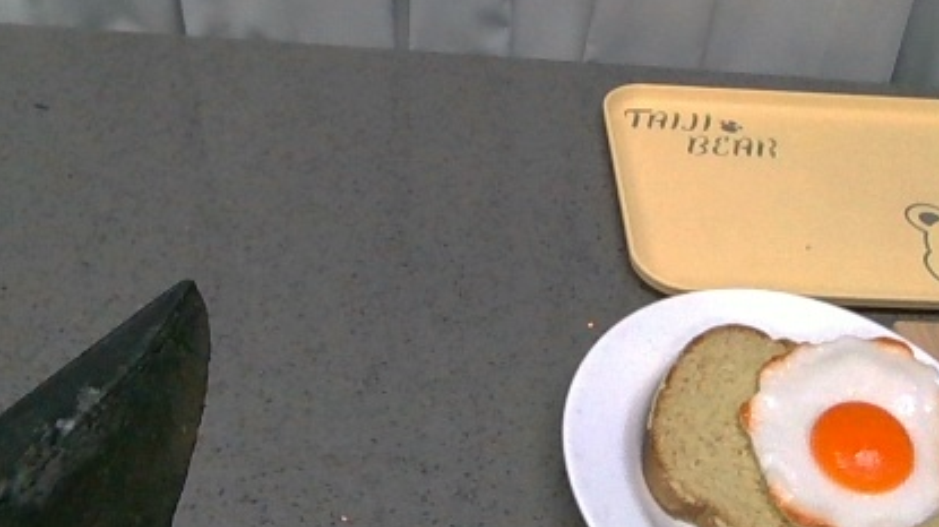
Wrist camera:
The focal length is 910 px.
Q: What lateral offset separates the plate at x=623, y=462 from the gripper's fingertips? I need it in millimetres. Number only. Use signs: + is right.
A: 45
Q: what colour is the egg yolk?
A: the yolk is bright orange.
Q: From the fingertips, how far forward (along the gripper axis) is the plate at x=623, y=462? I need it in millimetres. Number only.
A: 192
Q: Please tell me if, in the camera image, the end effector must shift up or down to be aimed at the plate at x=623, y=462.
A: down
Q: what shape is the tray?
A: rectangular with rounded corners
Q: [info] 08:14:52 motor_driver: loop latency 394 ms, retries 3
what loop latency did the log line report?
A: it reported a loop latency of 394 ms.
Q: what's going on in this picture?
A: a fried egg and a slice of bread sit on a white plate next to a yellowish tray with a bear design, on a dark grey speckled surface, with a dark gripper tip at the lower left.
